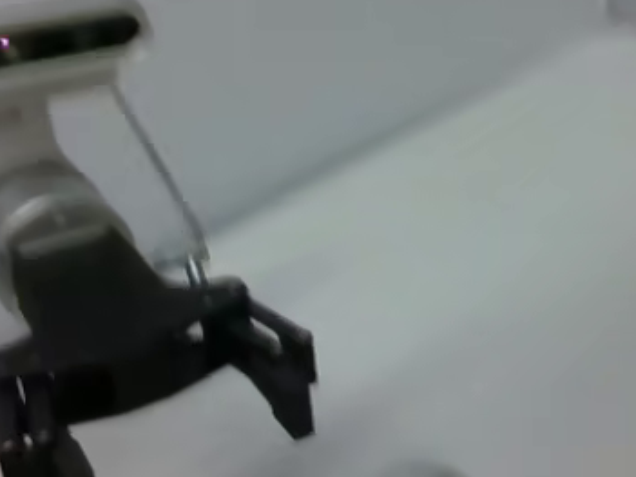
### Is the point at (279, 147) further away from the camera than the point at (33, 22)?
Yep.

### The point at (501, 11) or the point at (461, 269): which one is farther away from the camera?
The point at (501, 11).

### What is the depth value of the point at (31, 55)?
0.435 m.

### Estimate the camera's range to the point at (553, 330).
0.581 m.

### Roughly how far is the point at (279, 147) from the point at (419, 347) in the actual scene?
0.317 m.

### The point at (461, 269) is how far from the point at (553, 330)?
0.113 m.

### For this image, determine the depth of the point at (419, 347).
0.627 m.

